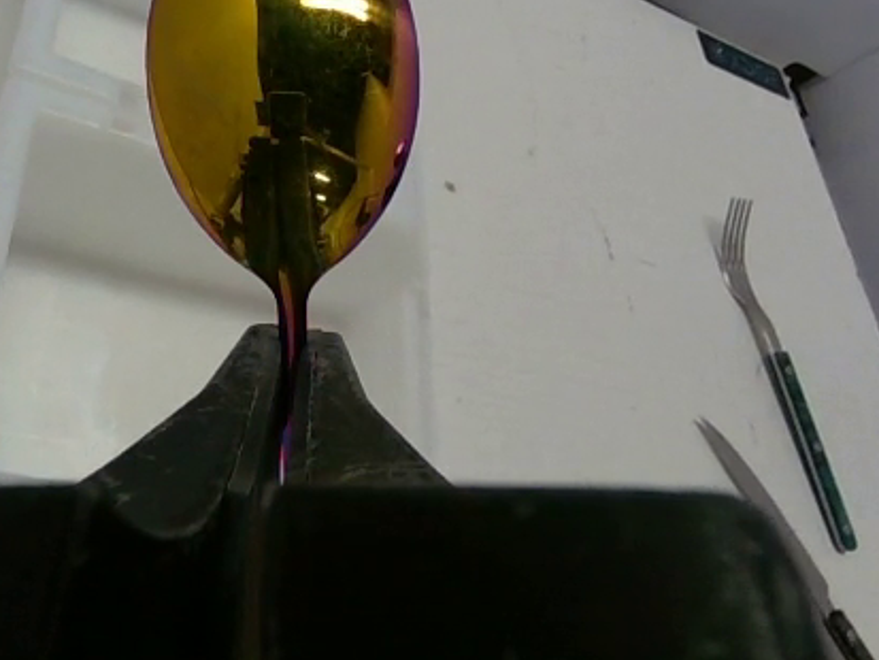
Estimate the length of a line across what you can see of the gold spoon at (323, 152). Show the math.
Real size ≈ 3.5 cm
Edge pixels: (173, 180), (411, 137)
Apparent size = √((411 − 173)² + (180 − 137)²) = 242 px
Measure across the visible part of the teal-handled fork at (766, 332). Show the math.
Real size ≈ 20.5 cm
Edge pixels: (728, 209), (828, 532)
Apparent size = √((828 − 728)² + (532 − 209)²) = 338 px
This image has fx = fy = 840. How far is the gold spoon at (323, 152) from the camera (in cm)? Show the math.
Depth = focal length × real size / apparent size = 840 × 3.5 / 242 = 12.1 cm
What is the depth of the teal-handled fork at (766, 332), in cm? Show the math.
Depth = focal length × real size / apparent size = 840 × 20.5 / 338 = 50.9 cm
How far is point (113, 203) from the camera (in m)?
0.277
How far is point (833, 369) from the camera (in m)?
0.546
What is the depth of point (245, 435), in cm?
9.5
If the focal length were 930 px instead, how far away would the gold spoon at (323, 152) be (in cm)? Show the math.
Depth = focal length × real size / apparent size = 930 × 3.5 / 242 = 13.5 cm
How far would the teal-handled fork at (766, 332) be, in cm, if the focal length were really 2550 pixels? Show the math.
Depth = focal length × real size / apparent size = 2550 × 20.5 / 338 = 154.7 cm
